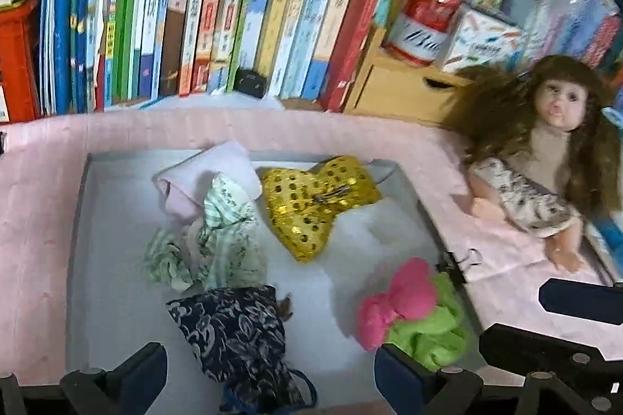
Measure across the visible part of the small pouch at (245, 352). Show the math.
True span ~ 5.4 cm
Edges: (202, 370), (284, 337)
Span in pixels = sqrt((284 - 202)**2 + (370 - 337)**2) = 88 px
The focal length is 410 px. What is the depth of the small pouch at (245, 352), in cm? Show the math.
Depth = focal length * true span / span in pixels = 410 * 5.4 / 88 = 25.2 cm
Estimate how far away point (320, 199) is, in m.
0.337
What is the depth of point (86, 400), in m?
0.077
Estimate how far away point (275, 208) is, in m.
0.324
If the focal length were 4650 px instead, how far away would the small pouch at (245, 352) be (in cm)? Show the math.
Depth = focal length * true span / span in pixels = 4650 * 5.4 / 88 = 285.3 cm
